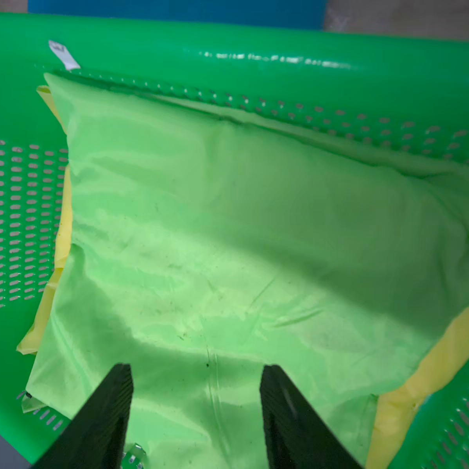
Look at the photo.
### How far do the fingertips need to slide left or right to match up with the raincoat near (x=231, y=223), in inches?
0.7 in right.

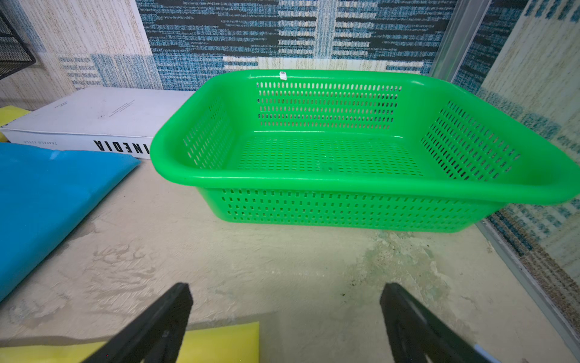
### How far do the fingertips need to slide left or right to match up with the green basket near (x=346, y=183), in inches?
1.8 in right.

